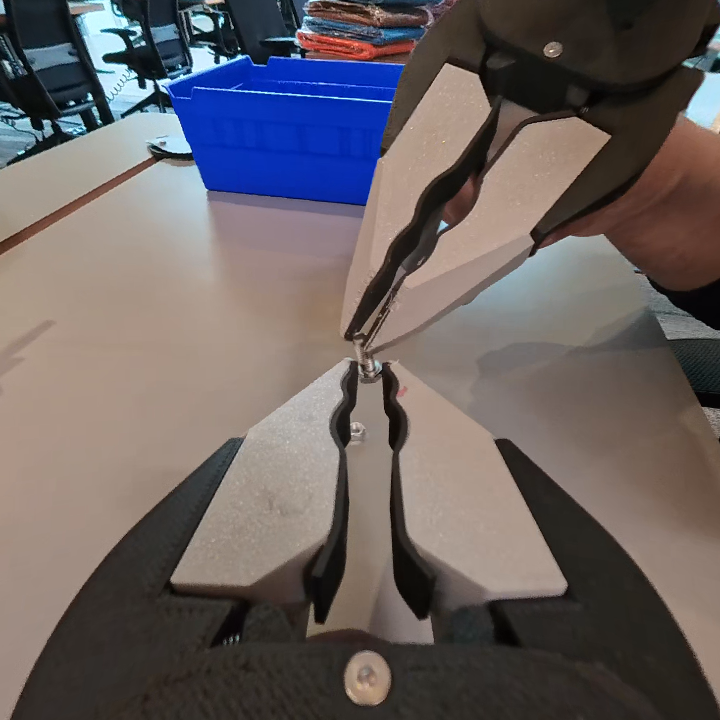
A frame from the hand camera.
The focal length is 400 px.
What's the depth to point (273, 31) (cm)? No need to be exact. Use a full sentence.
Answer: From the lens, point (273, 31) is about 206 centimetres away.
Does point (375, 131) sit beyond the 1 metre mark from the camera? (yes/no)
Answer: No.
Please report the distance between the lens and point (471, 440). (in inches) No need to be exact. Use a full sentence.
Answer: From the lens, point (471, 440) is about 4 inches away.
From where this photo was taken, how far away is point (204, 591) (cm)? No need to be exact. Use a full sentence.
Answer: The distance between the lens and point (204, 591) is 6 centimetres.
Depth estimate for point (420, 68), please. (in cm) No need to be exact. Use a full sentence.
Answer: In this image, the depth of point (420, 68) is roughly 15 centimetres.
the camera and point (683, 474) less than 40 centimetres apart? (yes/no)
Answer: Yes.
